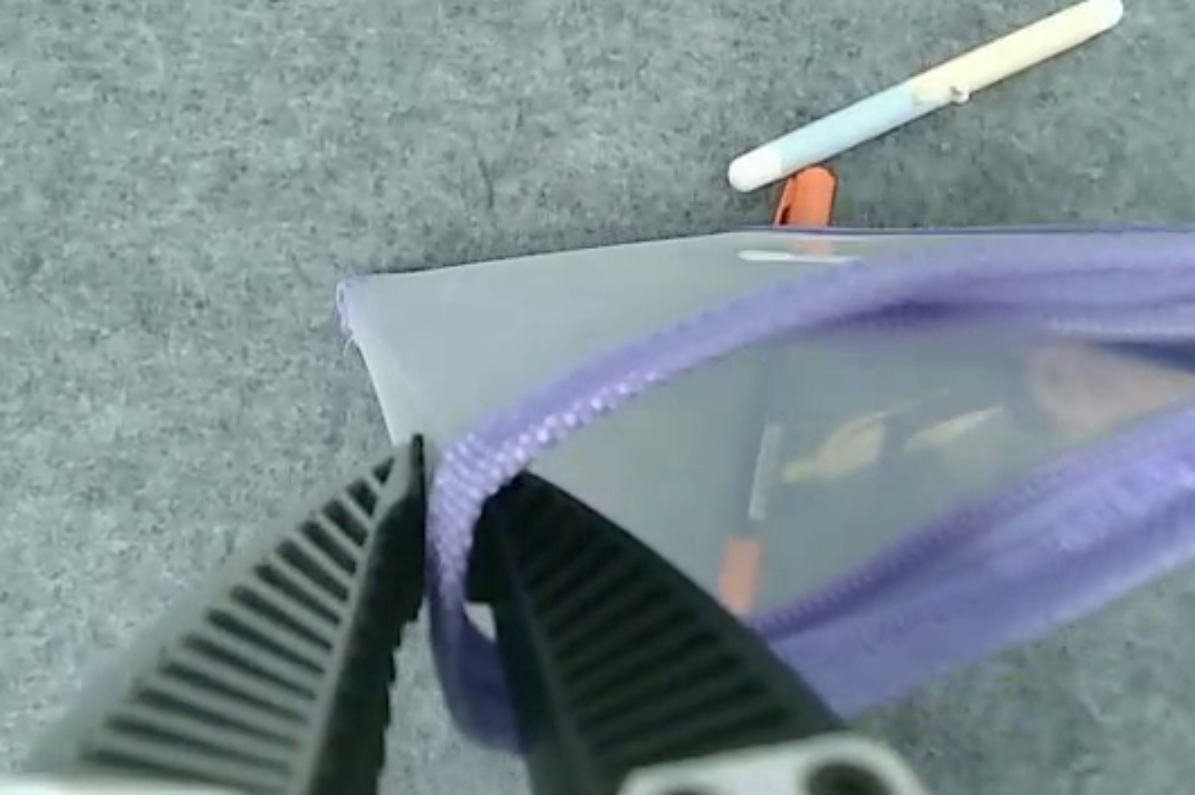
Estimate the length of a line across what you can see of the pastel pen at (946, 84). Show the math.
Actual span ≈ 14.2 cm
Opposite edges: (730, 182), (1121, 7)
Span in pixels = √((1121 - 730)² + (182 - 7)²) = 428 px
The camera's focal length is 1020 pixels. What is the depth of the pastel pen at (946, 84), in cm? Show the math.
Distance from the camera = focal length · actual span / span in pixels = 1020 · 14.2 / 428 = 33.8 cm
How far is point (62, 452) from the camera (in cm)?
29.8
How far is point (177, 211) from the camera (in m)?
0.313
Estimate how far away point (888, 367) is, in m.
0.271
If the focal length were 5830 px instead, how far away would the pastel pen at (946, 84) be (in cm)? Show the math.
Distance from the camera = focal length · actual span / span in pixels = 5830 · 14.2 / 428 = 193.4 cm
